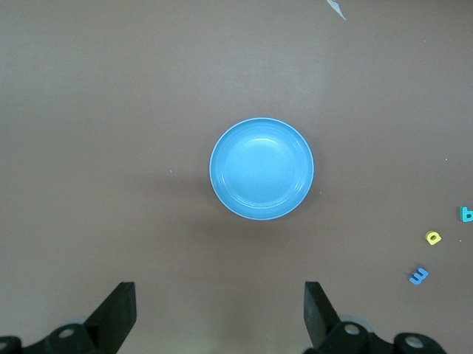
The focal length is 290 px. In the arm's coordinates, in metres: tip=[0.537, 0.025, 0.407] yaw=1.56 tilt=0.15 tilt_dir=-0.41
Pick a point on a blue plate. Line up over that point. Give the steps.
Blue plate: at (261, 169)
Going straight down, the gripper lands at: (245, 165)
Offset right in the picture ≈ 0.032 m
Offset up in the picture ≈ -0.008 m
Picture right, in the arm's axes = (cos(yaw), sin(yaw)) = (cos(1.56), sin(1.56)) = (0.011, 1.000)
Picture up, in the arm's axes = (-sin(yaw), cos(yaw)) = (-1.000, 0.011)
Move = offset right × picture right + offset up × picture up = 0.032 × (0.011, 1.000) + (-0.008) × (-1.000, 0.011) = (0.008, 0.032) m
Goal = tip + move = (0.537, 0.025) + (0.008, 0.032) = (0.545, 0.057) m
Distance to move = √(0.008² + 0.032²) = 0.033 m
Lined up already (within 0.02 m)? 0.033 ≥ 0.02, so no
